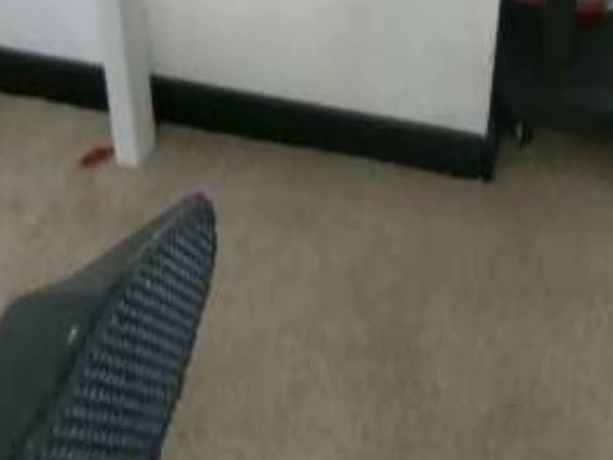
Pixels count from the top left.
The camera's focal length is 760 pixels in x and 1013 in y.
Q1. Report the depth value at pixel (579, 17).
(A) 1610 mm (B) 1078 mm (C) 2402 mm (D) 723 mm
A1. (B)

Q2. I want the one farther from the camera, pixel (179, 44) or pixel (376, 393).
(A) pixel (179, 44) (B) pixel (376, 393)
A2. (A)

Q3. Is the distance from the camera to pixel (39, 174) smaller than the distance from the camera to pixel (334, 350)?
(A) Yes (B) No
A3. (B)

